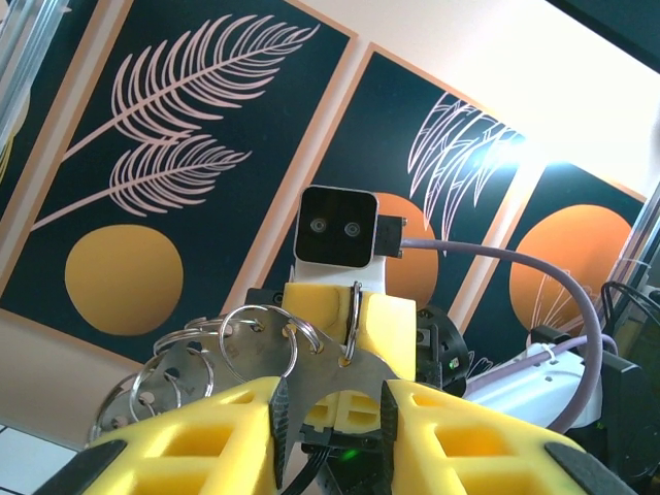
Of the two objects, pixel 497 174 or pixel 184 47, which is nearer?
pixel 184 47

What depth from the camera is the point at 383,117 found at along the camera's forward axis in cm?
65.5

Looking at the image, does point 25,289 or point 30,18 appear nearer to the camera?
point 30,18

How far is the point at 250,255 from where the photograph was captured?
655mm

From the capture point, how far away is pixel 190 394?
5.22 inches

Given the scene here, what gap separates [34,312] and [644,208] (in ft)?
3.427

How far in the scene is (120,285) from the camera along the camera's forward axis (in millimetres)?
636

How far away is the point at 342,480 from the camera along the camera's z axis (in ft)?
0.845

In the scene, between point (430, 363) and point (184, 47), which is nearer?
point (430, 363)

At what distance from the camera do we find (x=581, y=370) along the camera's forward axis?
0.328 metres

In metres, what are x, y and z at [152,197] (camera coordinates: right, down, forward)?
(-0.272, -0.081, 0.628)

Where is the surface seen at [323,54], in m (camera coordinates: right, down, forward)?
(-0.007, -0.305, 0.634)

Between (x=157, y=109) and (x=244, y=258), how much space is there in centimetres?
26.2

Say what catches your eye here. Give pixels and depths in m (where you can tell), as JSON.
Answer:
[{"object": "flat key", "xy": [322, 374], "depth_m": 0.133}, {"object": "keyring", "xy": [353, 307]}]

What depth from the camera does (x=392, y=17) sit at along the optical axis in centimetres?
64.0

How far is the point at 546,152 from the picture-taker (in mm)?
695

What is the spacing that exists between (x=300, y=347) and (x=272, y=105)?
0.570m

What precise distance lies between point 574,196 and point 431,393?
76.4 cm
